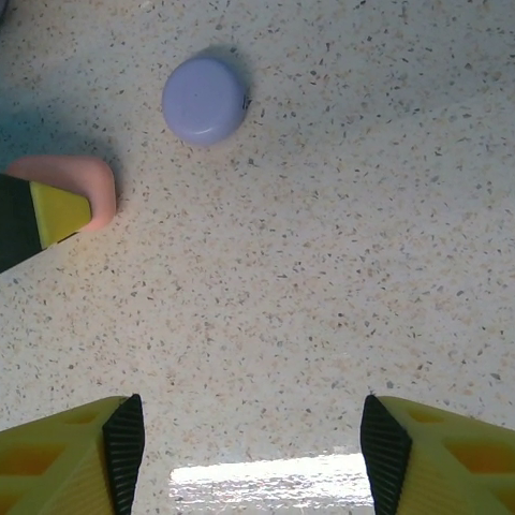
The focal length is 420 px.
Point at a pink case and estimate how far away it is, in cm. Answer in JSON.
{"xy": [99, 182], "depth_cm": 24.8}
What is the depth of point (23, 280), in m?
0.295
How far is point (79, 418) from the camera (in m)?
0.078
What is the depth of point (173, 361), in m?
0.258
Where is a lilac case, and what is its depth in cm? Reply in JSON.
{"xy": [206, 100], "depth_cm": 22.9}
